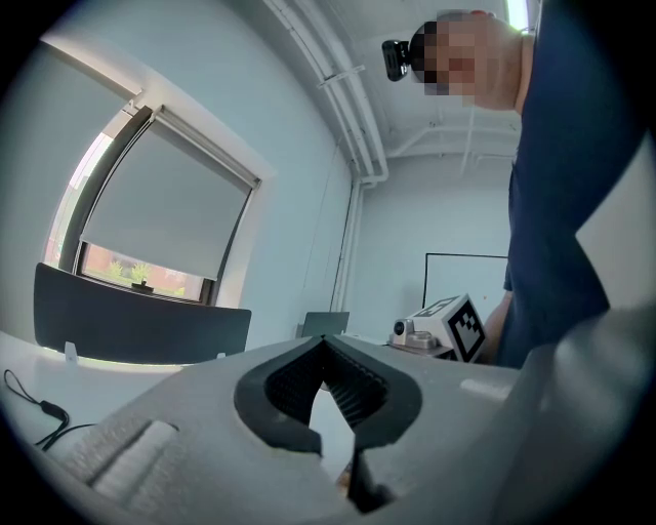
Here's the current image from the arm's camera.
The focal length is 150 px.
Query: Would you say the point at (468, 248) lies more than 3.1 ft from where the camera is? (Y/N)
Result: Y
Query: how far is the point at (404, 278) from the point at (468, 248) in real life
(Unit: feet)
Result: 3.0 ft
Query: distance the point at (417, 232) and the point at (319, 118)
(Unit: feet)
Result: 5.6 ft
Query: Measure the straight-line distance from the point at (340, 137) to the point at (247, 265). (Unit: feet)
Result: 5.9 ft
Query: Looking from the camera, how much further away is the point at (340, 137) than the point at (319, 118)? (Unit: feet)
Result: 1.1 ft
Query: Are the camera and the point at (417, 232) separated by more than 10 ft? (Y/N)
Result: N
Query: nearer the camera? the point at (404, 278) or the point at (247, 265)
Result: The point at (247, 265)
Query: What's the distance to the point at (218, 313) from the camera position? (Unit: feet)
Result: 1.7 ft
